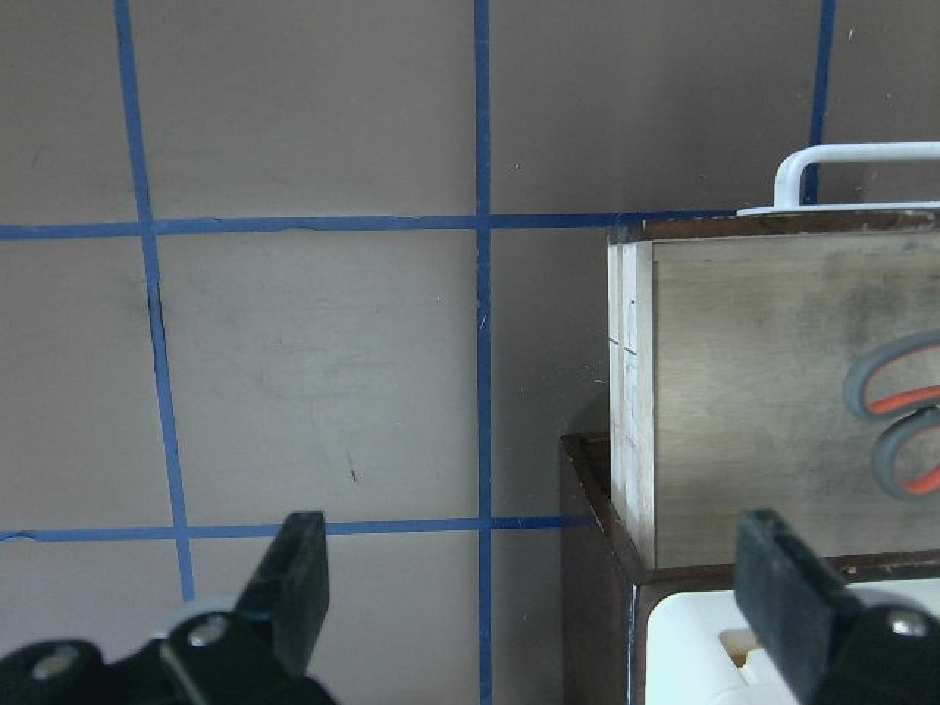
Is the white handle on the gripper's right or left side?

right

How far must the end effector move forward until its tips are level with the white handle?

Close to 21.3 cm.

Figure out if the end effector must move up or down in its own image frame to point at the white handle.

Direction: up.

